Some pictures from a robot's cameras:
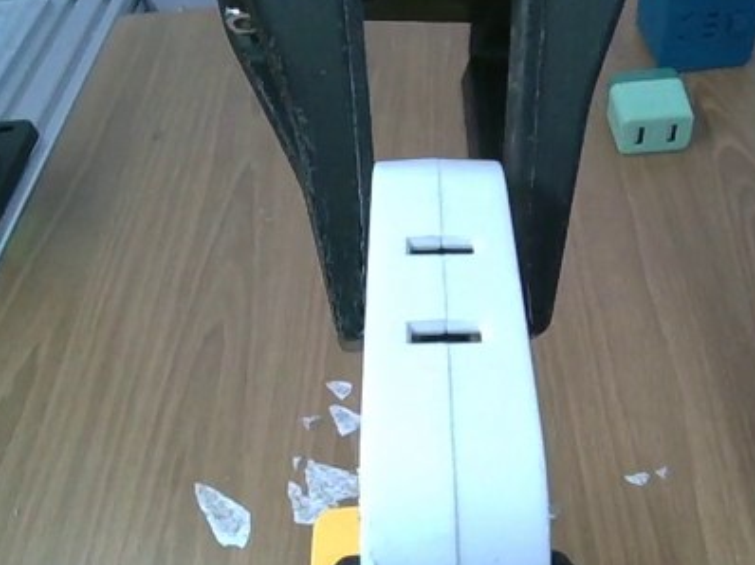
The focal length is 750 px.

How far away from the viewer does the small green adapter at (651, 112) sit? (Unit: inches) Roughly 15.8 inches from the viewpoint.
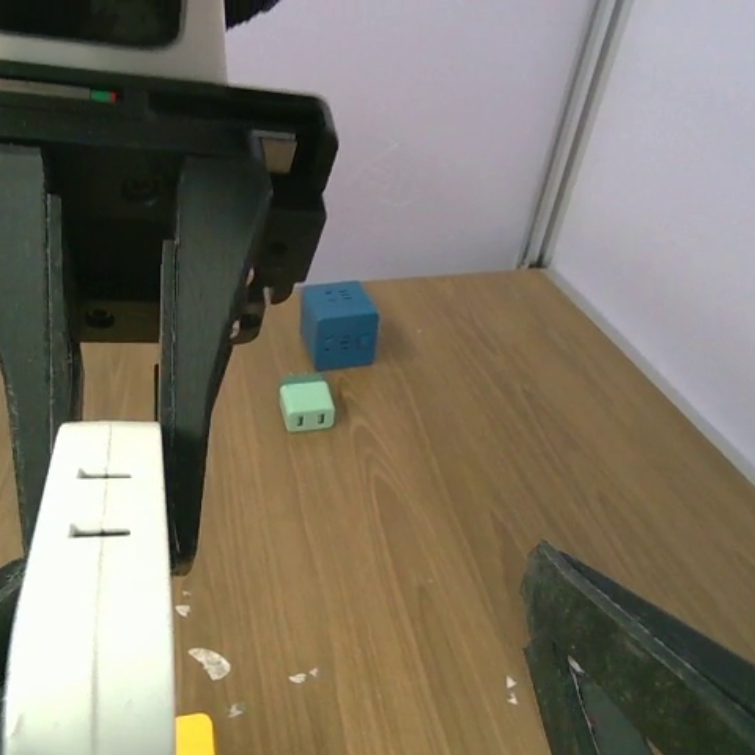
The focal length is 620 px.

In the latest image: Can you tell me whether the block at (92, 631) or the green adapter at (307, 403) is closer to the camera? The closer one is the block.
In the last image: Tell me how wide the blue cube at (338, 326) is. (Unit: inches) I'd say 2.9 inches.
